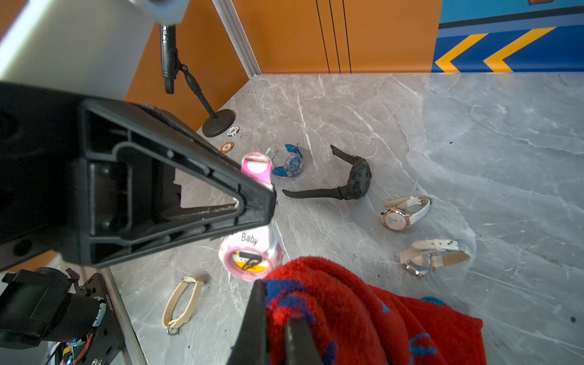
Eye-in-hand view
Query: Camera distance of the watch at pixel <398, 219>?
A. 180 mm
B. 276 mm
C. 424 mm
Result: B
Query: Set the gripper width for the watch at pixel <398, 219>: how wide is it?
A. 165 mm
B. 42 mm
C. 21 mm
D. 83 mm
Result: B
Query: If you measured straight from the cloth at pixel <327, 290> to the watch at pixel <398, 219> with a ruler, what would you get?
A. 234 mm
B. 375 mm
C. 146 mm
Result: A
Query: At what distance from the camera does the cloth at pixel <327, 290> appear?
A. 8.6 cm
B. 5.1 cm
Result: A
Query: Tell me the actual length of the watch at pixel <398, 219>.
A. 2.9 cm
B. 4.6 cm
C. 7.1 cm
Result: C
